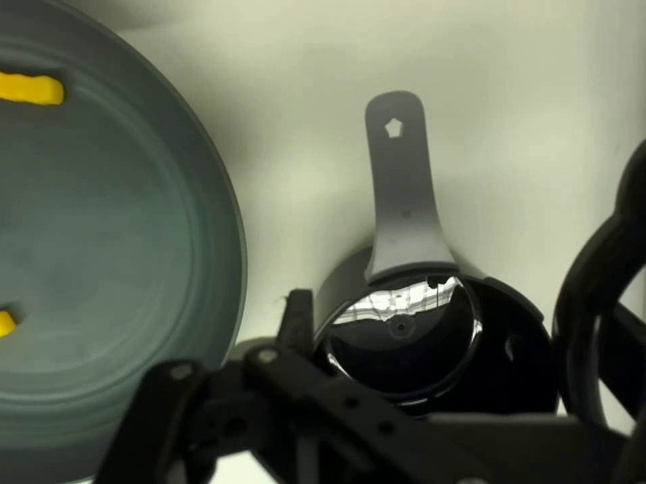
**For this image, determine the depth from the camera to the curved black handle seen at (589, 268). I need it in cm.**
I'd say 14.6 centimetres.

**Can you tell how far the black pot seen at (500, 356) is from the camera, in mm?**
Depth: 264 millimetres.

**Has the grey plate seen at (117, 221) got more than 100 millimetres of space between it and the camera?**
Yep.

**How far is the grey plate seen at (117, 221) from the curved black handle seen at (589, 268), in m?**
Best guess: 0.228 metres.

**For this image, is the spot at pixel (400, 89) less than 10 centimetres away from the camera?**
Nope.

